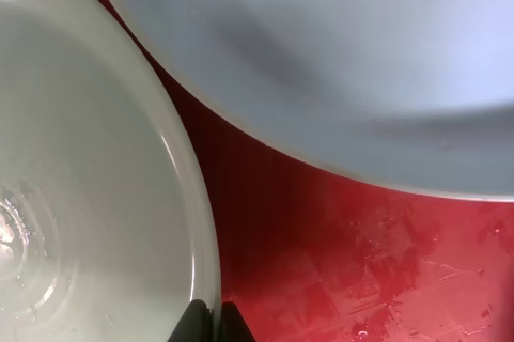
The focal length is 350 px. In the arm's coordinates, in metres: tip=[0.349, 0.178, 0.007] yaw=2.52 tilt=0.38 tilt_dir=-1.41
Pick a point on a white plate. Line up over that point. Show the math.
White plate: at (396, 90)
Where the gripper would land: (222, 297)
Offset right in the picture ≈ 0.043 m
Offset up in the picture ≈ 0.060 m
Picture right, in the arm's axes = (cos(yaw), sin(yaw)) = (cos(2.52), sin(2.52)) = (-0.813, 0.582)
Picture up, in the arm's axes = (-sin(yaw), cos(yaw)) = (-0.582, -0.813)
Move = offset right × picture right + offset up × picture up = 0.043 × (-0.813, 0.582) + 0.060 × (-0.582, -0.813) = (-0.070, -0.024) m
Goal = tip + move = (0.349, 0.178) + (-0.070, -0.024) = (0.279, 0.154) m
Distance to move = √((-0.070)² + (-0.024)²) = 0.074 m
Already lined up (within 0.02 m)? 0.074 ≥ 0.02, so no
